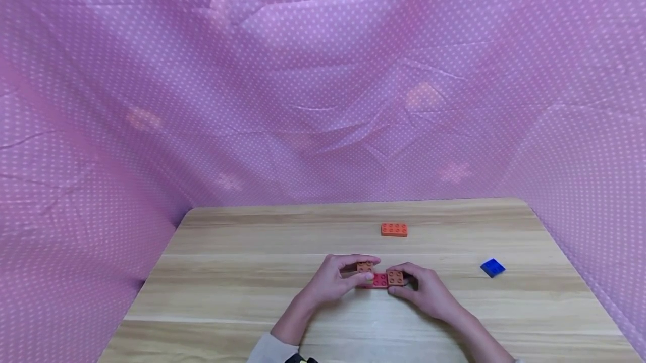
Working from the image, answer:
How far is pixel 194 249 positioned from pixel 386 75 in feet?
2.236

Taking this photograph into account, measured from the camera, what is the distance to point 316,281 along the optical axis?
0.467 metres

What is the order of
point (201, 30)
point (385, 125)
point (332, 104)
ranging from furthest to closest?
point (385, 125), point (332, 104), point (201, 30)

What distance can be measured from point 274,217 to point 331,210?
173 mm

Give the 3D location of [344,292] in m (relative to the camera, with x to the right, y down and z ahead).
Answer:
(0.032, 0.229, 0.454)

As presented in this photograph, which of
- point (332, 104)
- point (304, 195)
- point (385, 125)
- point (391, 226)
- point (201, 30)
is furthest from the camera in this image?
point (304, 195)

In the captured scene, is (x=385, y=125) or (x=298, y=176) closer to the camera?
(x=385, y=125)

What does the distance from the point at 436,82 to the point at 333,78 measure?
0.662 feet

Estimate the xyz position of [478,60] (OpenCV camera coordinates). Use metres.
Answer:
(0.267, -0.237, 0.427)

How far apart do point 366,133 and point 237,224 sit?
18.84 inches

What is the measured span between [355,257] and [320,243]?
0.172m

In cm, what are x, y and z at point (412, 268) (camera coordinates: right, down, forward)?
(17.9, 20.0, 50.7)

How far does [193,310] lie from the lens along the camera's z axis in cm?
55.1

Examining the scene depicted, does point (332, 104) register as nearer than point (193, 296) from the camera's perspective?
Yes

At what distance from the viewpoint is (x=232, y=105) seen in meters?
0.521

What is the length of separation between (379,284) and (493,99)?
1.591 feet

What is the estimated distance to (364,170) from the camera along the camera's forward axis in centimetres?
64.8

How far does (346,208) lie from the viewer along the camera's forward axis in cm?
72.5

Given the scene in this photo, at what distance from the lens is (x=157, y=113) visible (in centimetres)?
52.1

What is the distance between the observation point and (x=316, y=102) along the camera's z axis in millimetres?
486

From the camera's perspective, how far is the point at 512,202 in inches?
26.40

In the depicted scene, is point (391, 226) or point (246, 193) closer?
point (391, 226)

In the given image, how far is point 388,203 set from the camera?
28.57 inches
